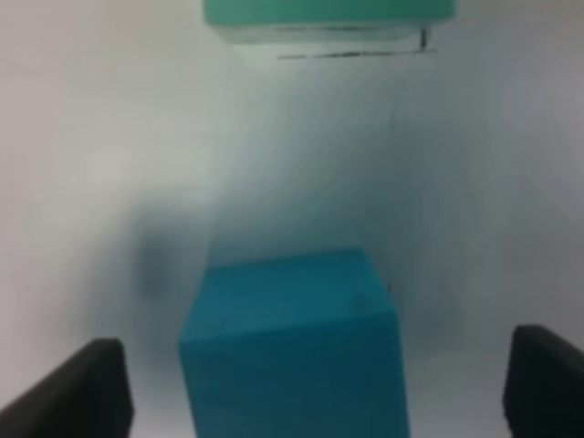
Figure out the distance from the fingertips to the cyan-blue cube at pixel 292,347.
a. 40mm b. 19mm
b. 19mm
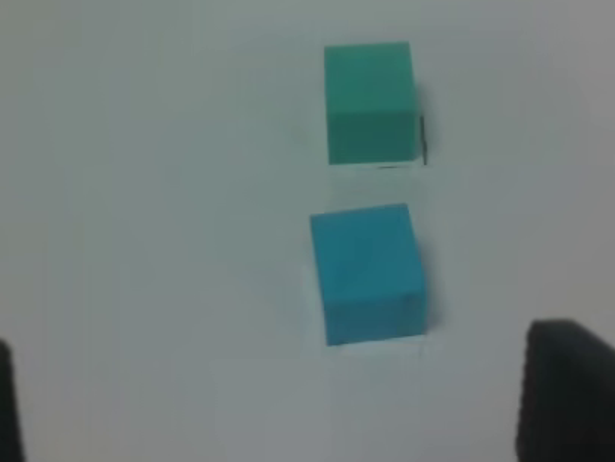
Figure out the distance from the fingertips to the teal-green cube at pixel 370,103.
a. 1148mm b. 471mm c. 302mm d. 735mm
c. 302mm
